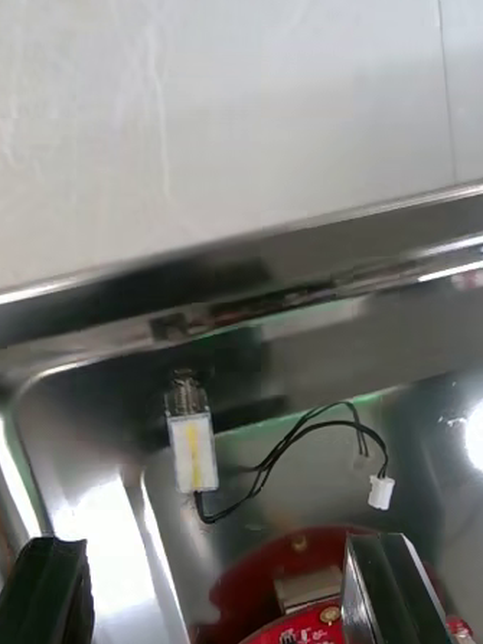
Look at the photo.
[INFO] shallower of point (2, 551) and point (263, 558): point (2, 551)
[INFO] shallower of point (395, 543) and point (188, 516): point (395, 543)
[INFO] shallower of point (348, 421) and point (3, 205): point (3, 205)
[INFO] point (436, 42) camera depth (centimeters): 14
